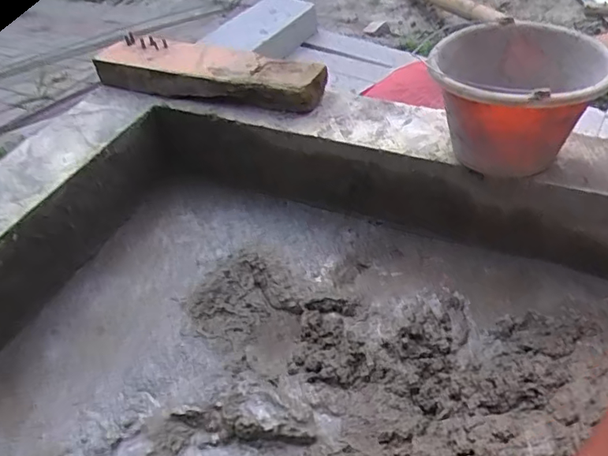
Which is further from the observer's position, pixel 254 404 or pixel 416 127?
pixel 416 127

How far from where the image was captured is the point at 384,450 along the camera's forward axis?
738 mm

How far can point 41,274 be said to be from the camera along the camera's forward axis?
35.89 inches

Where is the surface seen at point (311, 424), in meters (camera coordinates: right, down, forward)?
(0.010, 0.278, 0.772)

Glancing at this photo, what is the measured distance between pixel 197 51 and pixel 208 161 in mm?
202

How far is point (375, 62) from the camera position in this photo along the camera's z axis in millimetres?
1794

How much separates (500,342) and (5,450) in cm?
72.2

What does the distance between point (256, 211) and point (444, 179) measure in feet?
1.211

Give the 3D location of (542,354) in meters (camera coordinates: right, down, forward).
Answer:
(0.330, 0.175, 0.734)

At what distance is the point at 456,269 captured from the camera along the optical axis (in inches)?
35.73

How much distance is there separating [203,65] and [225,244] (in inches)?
13.15

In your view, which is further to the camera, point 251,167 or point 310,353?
point 251,167

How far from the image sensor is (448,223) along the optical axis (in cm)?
92.4

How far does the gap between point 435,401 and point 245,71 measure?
0.651 m

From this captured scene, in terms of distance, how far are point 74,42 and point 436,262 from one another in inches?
74.59

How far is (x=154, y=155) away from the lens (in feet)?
3.455

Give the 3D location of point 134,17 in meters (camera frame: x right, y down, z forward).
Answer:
(-0.810, -1.008, 2.660)

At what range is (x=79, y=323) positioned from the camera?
905 millimetres

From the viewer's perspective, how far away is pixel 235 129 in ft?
3.302

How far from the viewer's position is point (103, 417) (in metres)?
0.810

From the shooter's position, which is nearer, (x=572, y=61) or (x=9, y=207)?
(x=572, y=61)

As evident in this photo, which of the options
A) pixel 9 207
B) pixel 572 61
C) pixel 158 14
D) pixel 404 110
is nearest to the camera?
pixel 572 61

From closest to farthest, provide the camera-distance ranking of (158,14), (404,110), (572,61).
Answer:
1. (572,61)
2. (404,110)
3. (158,14)
